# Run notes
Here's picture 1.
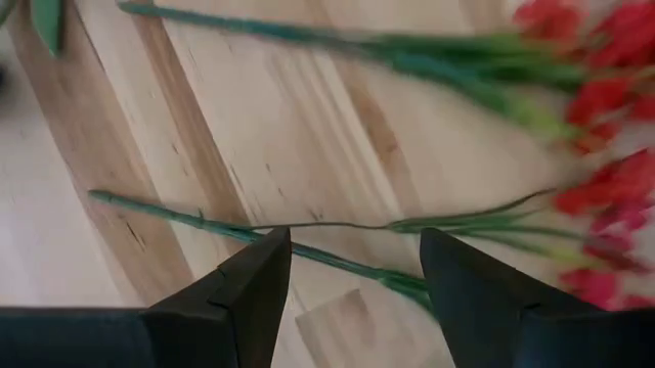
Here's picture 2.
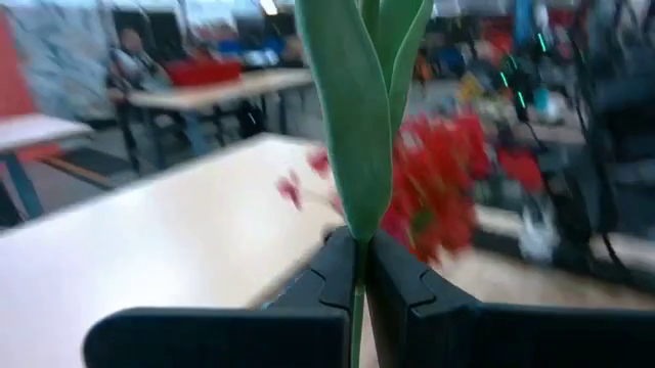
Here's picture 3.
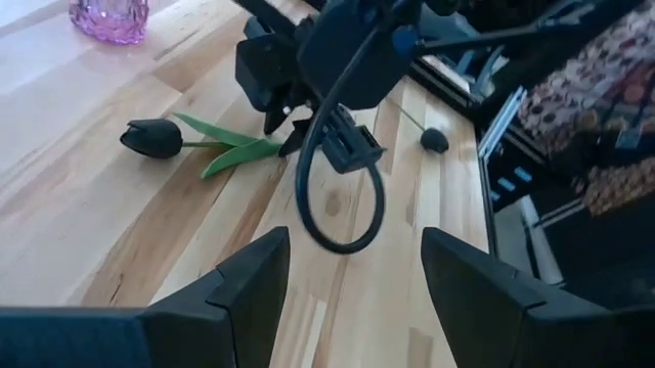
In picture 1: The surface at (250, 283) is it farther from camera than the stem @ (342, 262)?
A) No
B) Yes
A
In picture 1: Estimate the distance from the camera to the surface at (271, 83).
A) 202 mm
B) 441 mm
A
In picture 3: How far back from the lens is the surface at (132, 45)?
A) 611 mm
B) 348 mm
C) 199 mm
B
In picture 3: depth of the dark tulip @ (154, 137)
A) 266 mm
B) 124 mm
A
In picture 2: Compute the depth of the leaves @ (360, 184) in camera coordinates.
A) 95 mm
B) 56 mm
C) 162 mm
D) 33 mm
A
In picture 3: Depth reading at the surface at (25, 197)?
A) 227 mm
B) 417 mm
A
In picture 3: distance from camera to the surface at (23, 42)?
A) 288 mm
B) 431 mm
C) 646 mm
A
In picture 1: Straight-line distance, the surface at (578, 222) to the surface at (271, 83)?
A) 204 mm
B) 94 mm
A
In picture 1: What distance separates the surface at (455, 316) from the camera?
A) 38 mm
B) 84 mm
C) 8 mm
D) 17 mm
B
